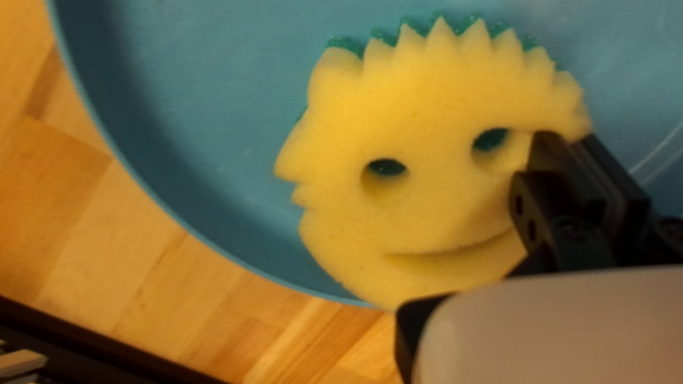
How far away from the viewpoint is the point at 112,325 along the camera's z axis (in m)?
0.241

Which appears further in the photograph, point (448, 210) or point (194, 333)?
point (194, 333)

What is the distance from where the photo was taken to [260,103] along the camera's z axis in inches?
7.16

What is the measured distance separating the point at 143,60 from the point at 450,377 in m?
0.149

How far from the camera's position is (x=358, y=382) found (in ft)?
0.883

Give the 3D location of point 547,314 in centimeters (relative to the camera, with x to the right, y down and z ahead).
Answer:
(3.0, 1.8, 7.2)

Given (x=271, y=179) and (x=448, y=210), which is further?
(x=271, y=179)

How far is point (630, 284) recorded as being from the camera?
0.247 ft

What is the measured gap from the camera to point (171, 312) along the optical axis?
9.38 inches

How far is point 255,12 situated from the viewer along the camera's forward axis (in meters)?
0.165

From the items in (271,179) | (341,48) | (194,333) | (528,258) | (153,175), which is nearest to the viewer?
(528,258)

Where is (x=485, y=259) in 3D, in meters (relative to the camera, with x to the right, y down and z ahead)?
(0.050, 0.023, 0.169)

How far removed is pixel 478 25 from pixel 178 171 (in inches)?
4.58

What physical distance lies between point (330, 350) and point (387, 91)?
0.160m

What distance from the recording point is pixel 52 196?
204 millimetres

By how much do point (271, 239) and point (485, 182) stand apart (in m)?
0.090

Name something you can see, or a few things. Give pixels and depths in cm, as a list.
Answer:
- smiling sponge [426, 134]: 14.6 cm
- smiley sponge [430, 105]: 14.2 cm

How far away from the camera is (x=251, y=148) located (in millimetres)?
190
